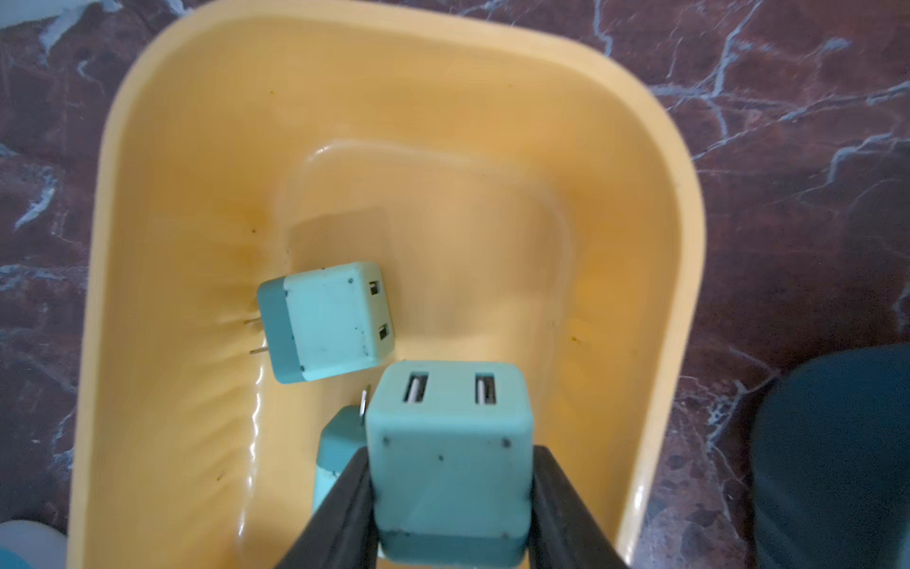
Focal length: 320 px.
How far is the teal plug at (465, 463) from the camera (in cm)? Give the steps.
True size ≈ 3.8 cm
Endpoints: (369, 461), (532, 465)
Size in the image = √((532 - 369)² + (465 - 461)²) = 163 px
Distance = focal length × true size / size in the image = 320 × 3.8 / 163 = 7.5 cm
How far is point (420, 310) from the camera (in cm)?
14.7
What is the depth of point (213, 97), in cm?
10.0
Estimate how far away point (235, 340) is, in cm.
14.3
